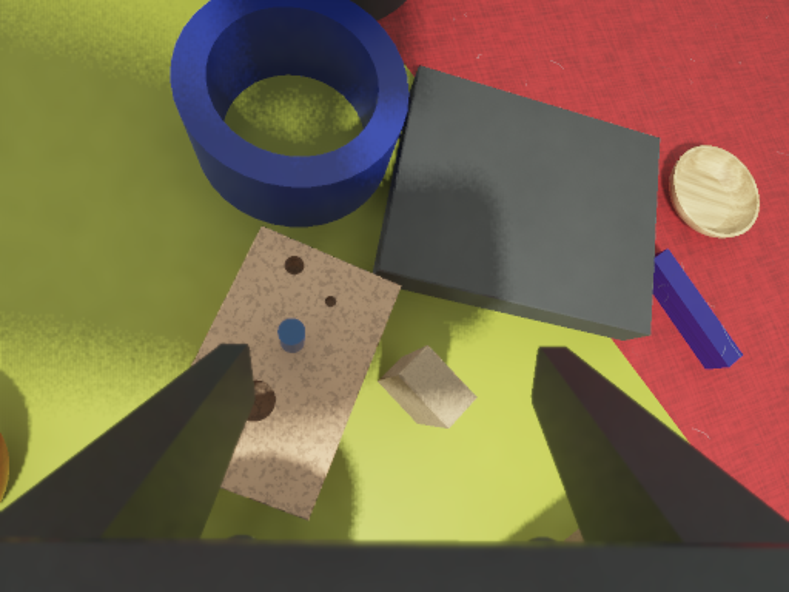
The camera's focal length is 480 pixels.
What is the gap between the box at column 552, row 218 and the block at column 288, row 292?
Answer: ~0.5 centimeters.
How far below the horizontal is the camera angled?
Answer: ~73 deg.
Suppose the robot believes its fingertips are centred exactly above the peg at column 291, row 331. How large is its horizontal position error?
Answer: ~3.4 centimeters.
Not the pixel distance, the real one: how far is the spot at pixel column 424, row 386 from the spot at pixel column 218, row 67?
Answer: ~17.5 centimeters.
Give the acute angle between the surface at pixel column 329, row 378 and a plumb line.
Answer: ~90 deg.
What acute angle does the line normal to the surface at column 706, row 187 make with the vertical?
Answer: ~0 deg.
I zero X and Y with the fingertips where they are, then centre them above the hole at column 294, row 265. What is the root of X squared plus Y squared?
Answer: ~5.9 centimeters.
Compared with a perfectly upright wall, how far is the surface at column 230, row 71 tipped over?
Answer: ~0 deg.
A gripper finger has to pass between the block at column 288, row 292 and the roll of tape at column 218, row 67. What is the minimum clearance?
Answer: ~1.4 centimeters.
